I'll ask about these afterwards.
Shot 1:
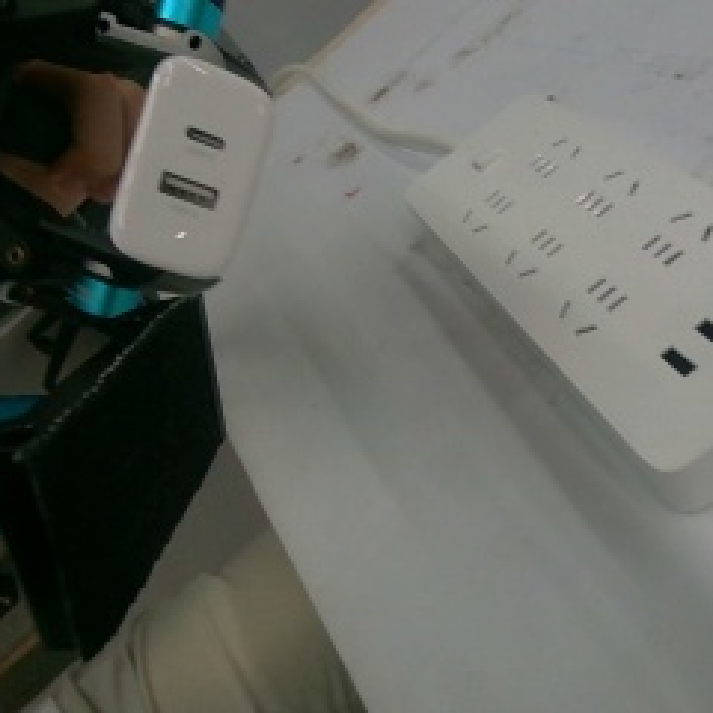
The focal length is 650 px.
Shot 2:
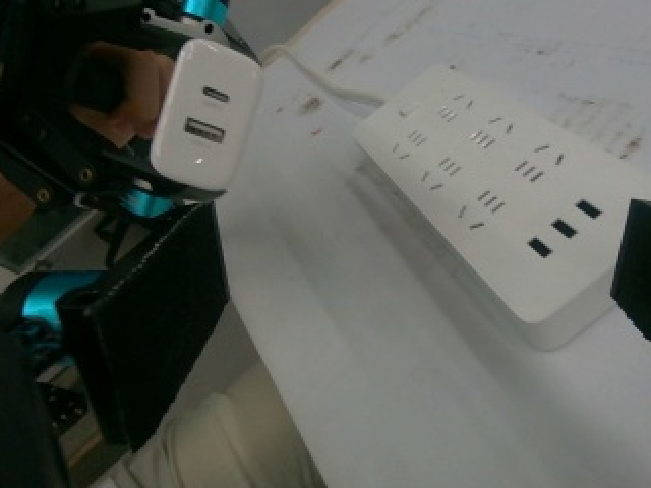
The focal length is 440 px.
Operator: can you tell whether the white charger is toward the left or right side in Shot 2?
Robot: left
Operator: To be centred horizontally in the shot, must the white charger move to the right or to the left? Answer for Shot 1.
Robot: right
